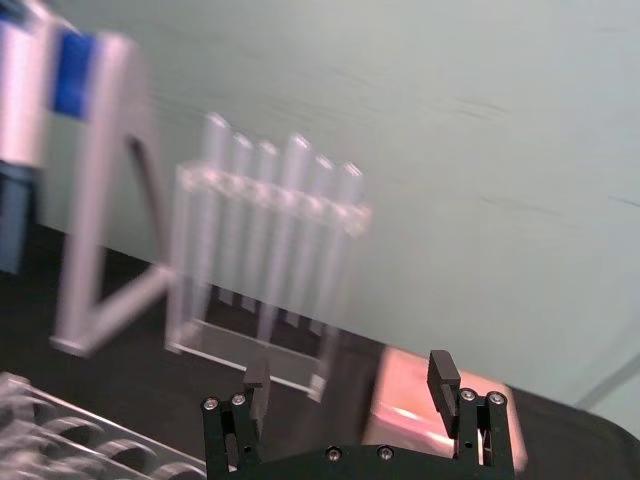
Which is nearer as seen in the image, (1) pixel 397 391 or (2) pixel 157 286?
(1) pixel 397 391

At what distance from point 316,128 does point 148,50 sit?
35.6 cm

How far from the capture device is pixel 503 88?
24.02 inches

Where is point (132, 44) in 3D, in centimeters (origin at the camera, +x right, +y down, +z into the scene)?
(-15.4, -16.2, 32.2)

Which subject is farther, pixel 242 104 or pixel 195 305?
pixel 242 104

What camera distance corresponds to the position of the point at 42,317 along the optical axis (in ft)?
1.363

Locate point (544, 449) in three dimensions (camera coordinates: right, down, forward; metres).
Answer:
(0.223, 0.206, 0.385)

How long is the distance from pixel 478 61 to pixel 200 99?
19.37 inches

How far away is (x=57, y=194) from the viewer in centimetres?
92.9

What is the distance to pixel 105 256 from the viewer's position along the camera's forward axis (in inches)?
21.04

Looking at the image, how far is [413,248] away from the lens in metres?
0.745

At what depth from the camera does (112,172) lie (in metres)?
0.341

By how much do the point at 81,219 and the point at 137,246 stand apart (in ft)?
2.098

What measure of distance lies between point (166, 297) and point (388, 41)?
1.680 feet

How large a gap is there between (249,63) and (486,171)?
0.453 metres

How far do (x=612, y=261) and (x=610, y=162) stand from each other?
173mm

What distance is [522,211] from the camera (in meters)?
0.672

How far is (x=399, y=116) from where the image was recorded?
66.5 centimetres

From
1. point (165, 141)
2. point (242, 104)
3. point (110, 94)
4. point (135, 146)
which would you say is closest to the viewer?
point (110, 94)

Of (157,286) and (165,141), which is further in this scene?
(165,141)

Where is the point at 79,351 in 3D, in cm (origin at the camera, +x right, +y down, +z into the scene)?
(-22.3, 10.3, 36.4)

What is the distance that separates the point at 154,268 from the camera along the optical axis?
0.531 metres

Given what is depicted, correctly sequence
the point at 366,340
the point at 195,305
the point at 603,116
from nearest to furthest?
the point at 195,305, the point at 366,340, the point at 603,116
